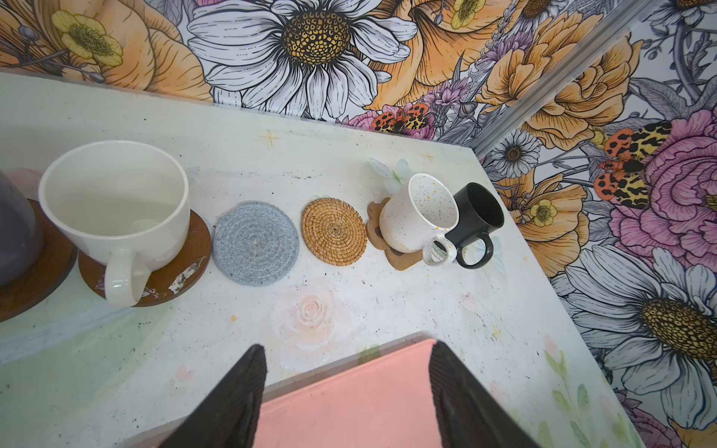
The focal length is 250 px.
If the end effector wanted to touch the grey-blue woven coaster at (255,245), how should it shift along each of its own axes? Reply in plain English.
Move the gripper 11.5 centimeters left, 8.4 centimeters down and 20.7 centimeters forward.
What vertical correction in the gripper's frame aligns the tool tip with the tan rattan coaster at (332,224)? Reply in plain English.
In the gripper frame, the vertical correction needed to align with the tan rattan coaster at (332,224) is 9.6 centimeters down.
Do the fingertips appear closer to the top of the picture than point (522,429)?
Yes.
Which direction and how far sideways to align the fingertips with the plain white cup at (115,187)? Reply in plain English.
20.3 centimeters left, more or less.
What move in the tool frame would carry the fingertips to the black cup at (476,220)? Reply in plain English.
Measured from the fingertips in the end effector's frame, the black cup at (476,220) lies 20.2 centimeters right, 9.3 centimeters down and 28.3 centimeters forward.
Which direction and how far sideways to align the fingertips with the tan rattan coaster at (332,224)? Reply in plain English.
2.2 centimeters left, more or less.
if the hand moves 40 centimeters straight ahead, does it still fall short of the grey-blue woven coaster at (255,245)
No
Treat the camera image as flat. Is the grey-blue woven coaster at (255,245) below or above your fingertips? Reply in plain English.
In the camera image, the grey-blue woven coaster at (255,245) is above the fingertips.
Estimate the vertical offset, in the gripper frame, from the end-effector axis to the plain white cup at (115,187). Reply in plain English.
0.9 centimeters up in the tool frame.
